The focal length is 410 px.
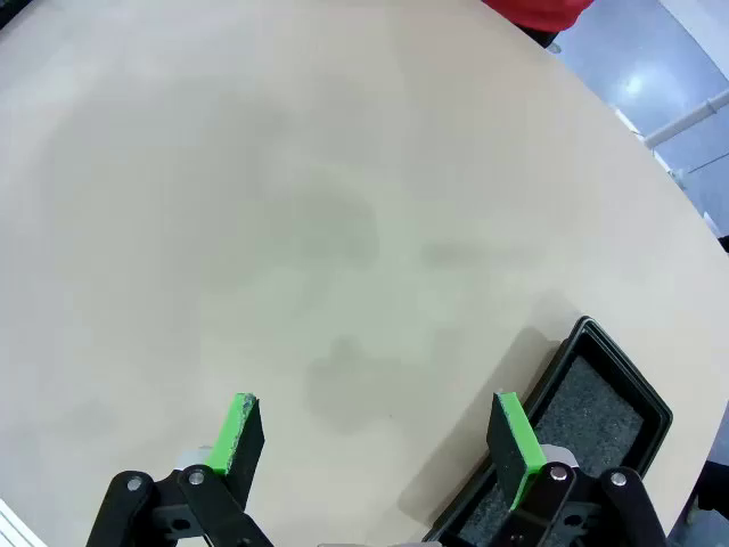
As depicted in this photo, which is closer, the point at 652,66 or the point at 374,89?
the point at 374,89

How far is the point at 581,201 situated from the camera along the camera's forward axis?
29.7cm

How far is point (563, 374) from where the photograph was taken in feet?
0.839

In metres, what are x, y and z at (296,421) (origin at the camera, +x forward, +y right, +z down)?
(0.239, -0.043, 0.084)

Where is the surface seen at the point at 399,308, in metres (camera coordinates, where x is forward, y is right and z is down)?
(0.259, 0.020, 0.015)

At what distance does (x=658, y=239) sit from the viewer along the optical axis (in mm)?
309

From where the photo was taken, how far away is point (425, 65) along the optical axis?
0.956 ft

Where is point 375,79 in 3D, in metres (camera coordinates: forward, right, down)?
(0.282, 0.006, -0.153)

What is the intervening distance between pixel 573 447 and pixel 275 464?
0.205m

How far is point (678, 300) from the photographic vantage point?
30.4 cm

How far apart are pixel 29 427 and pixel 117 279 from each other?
0.430 feet

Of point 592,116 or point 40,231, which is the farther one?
point 592,116

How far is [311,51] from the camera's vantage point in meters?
0.277

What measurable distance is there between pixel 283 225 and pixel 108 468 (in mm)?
201

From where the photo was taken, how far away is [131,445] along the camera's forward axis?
218mm

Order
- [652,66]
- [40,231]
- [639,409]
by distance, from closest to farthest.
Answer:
[40,231], [639,409], [652,66]

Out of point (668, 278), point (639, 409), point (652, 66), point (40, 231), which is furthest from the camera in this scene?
point (652, 66)

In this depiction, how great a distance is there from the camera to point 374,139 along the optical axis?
274 mm

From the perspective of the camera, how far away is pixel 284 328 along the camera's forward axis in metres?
0.246

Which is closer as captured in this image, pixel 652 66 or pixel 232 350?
pixel 232 350

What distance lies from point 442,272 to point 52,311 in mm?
268

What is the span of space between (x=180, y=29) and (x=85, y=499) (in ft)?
1.182

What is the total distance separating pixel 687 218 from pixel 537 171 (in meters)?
0.196
